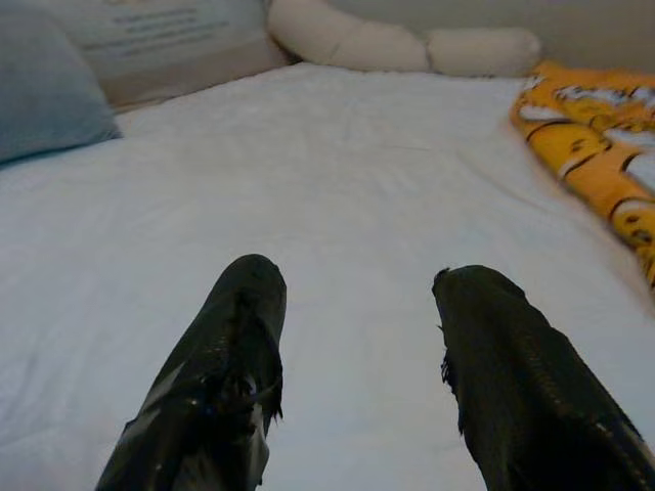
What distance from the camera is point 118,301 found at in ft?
1.27

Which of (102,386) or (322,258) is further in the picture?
(322,258)

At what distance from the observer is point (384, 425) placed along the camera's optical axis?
0.904 feet

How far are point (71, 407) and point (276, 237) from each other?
24.3 centimetres

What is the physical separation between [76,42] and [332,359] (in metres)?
0.85

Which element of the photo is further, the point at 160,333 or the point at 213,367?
the point at 160,333

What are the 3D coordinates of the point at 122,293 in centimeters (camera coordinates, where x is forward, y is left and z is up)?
(39.6, 19.7, -4.8)

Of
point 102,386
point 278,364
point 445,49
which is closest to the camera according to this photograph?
point 278,364

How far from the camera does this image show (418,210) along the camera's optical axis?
19.87 inches

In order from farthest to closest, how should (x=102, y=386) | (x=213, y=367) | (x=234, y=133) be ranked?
(x=234, y=133), (x=102, y=386), (x=213, y=367)

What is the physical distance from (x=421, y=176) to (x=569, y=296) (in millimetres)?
269

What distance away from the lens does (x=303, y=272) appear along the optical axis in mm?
411

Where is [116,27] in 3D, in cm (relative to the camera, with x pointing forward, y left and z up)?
(86.4, 44.3, 45.1)

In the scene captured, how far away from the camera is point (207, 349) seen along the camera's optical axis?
0.215ft

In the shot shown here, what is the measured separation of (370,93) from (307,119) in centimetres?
21.5

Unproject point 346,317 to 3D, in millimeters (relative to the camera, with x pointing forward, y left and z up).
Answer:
(358, -16, -64)

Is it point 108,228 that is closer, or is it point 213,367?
point 213,367

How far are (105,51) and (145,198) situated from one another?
0.50 meters

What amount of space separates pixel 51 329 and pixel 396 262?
321 mm

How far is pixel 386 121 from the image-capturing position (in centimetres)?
78.6

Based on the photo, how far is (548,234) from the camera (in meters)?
0.45

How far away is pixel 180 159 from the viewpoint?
65.9cm

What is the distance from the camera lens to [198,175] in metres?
0.60
